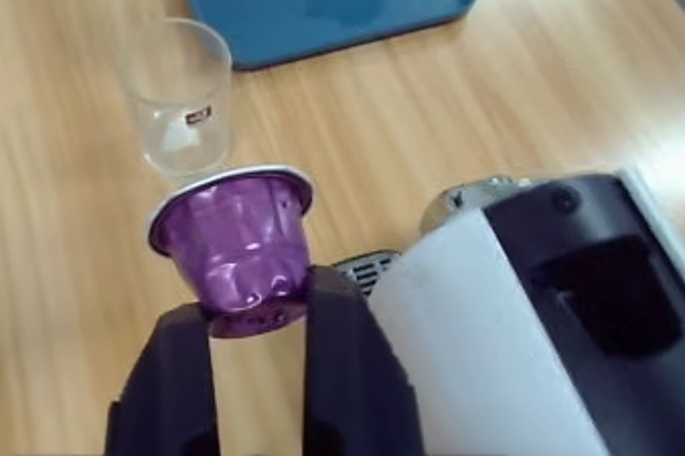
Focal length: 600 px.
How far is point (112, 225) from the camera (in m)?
0.43
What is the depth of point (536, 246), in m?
0.18
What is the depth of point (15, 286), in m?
0.41
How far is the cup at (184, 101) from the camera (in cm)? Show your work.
Real size ≈ 6.1 cm
Edges: (130, 101), (227, 101)
Apparent size = 227 - 130 = 97 px
Distance from the camera = focal length * real size / apparent size = 600 * 6.1 / 97 = 37.7 cm
